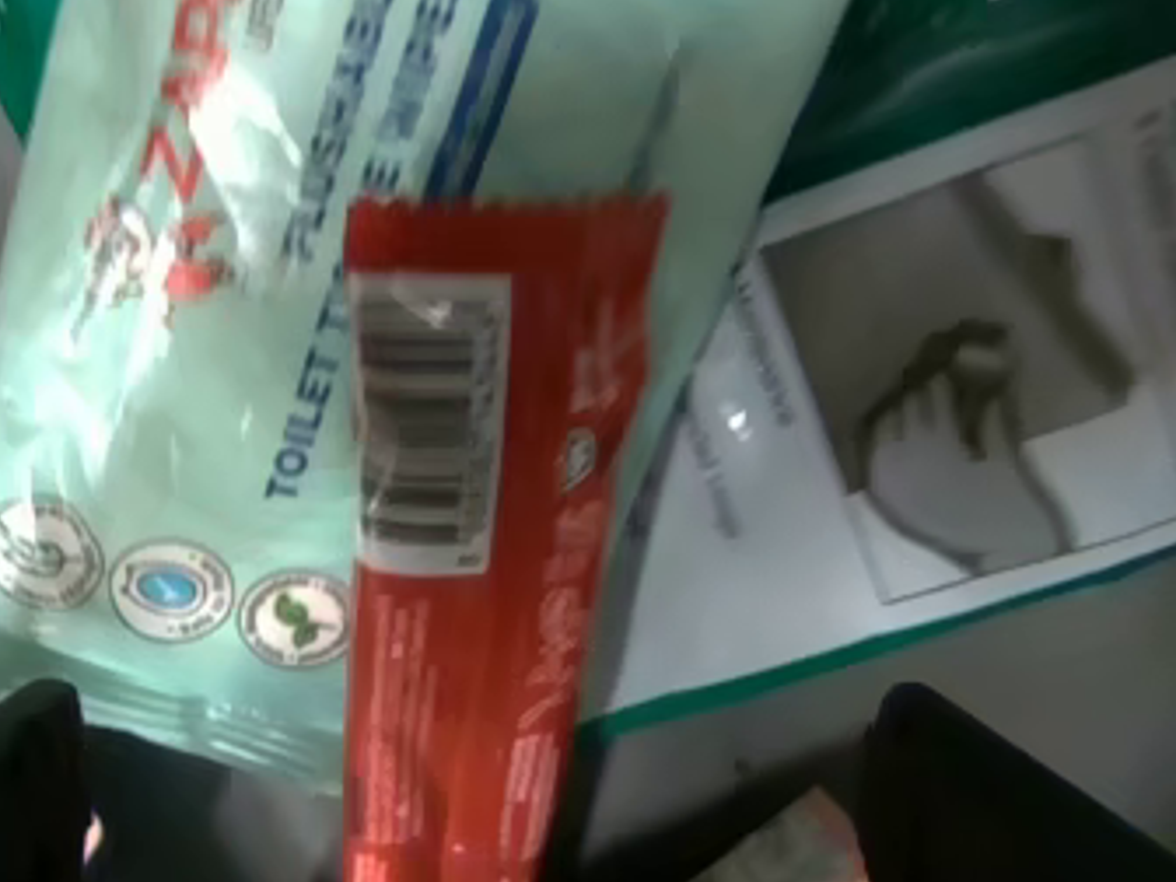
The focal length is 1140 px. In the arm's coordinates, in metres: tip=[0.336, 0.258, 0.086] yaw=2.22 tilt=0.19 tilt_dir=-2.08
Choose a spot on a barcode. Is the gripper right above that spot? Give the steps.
Barcode: pixel (428, 313)
Spot straight below the gripper: (477, 584)
Gap right in the image ≈ -0.006 m
Gap up in the image ≈ 0.031 m
Image right, in the arm's axes = (cos(yaw), sin(yaw)) = (cos(2.22), sin(2.22)) = (-0.605, 0.797)
Image up, in the arm's axes = (-sin(yaw), cos(yaw)) = (-0.797, -0.605)
Move = gap right × image right + gap up × image up = -0.006 × (-0.605, 0.797) + 0.031 × (-0.797, -0.605) = (-0.021, -0.024) m
Target = tip + move = (0.336, 0.258) + (-0.021, -0.024) = (0.315, 0.234) m
Distance to move = √((-0.021)² + (-0.024)²) = 0.032 m
Lined up (within 0.02 m)? 0.032 ≥ 0.02, so no
